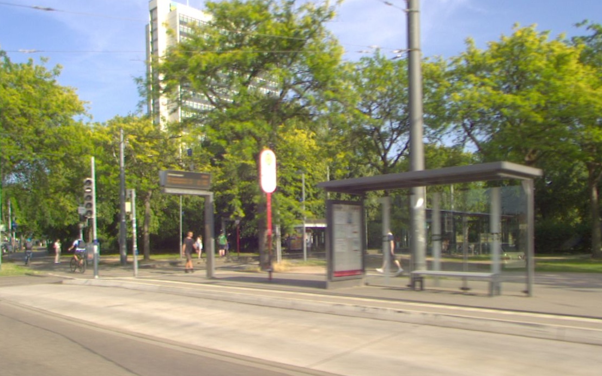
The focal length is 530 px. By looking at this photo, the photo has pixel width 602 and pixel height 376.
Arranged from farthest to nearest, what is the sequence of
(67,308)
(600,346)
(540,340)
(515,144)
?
(515,144)
(67,308)
(540,340)
(600,346)

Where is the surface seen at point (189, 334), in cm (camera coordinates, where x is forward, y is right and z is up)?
(839, -181, -227)

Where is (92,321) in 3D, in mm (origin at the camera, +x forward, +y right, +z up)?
(9864, -3976, -2444)

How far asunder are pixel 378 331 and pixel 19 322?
6843 mm

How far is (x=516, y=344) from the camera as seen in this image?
7.01 metres

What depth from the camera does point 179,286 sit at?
44.4 feet

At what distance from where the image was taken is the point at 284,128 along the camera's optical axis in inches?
830

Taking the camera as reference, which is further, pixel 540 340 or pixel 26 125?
pixel 26 125

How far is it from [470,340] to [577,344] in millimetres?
1321

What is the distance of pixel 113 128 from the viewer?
3591cm

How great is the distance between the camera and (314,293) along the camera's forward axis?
38.9 feet

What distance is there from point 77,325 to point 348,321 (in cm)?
495

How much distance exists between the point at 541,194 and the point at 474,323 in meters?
43.2

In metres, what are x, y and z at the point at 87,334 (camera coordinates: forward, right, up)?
(8.53, -3.53, -2.33)

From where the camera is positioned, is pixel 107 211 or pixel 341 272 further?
pixel 107 211

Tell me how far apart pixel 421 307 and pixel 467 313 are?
40.5 inches

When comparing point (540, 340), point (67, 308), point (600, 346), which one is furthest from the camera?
point (67, 308)

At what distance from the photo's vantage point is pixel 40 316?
419 inches

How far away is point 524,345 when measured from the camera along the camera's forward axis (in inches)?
275

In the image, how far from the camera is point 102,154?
34032 mm

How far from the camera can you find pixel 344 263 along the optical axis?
514 inches

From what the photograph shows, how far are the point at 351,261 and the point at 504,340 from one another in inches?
240

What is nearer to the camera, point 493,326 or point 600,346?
point 600,346
